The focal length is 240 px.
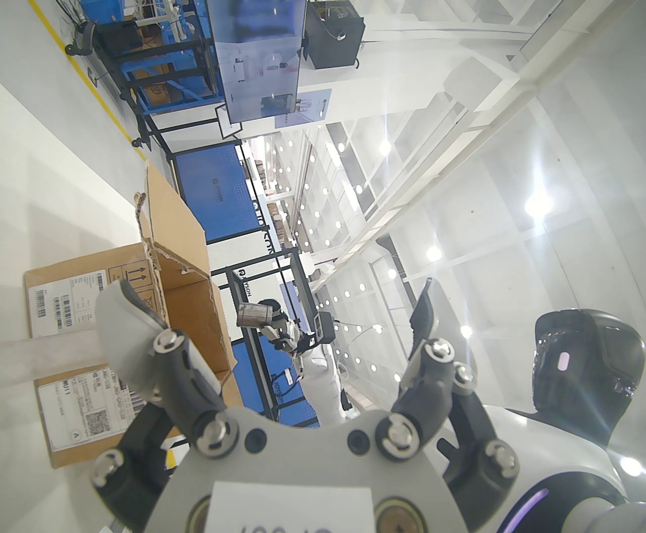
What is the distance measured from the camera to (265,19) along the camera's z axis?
6.152 feet

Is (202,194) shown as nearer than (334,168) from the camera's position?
Yes

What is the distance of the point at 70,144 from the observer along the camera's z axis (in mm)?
1422

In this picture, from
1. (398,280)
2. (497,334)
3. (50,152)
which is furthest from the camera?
(398,280)

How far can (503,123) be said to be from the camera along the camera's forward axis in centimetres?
409.4

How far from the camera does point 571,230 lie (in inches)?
152.93

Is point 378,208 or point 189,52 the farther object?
point 378,208

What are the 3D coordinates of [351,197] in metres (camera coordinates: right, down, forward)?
(1.022, -1.764, 5.809)

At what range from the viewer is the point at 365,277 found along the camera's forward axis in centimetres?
653.3

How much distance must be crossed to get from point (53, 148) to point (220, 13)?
7.392 feet

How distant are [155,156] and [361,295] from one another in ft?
17.684

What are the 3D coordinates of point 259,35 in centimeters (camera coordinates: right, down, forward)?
(-42.8, -204.5, 197.9)

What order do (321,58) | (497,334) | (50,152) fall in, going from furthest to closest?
(497,334) > (321,58) > (50,152)

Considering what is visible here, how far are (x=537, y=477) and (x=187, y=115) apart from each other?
13.857ft

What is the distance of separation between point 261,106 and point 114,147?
156.3cm

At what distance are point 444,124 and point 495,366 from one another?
16.634 feet

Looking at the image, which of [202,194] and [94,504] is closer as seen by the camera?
[94,504]

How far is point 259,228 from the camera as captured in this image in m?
3.496

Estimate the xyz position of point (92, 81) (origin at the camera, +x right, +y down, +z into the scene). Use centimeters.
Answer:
(-182.9, -160.5, 184.5)

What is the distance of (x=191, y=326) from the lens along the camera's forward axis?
0.558m

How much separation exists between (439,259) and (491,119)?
2892 mm

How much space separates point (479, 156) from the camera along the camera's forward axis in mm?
4776

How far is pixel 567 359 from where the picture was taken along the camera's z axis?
42.3 centimetres
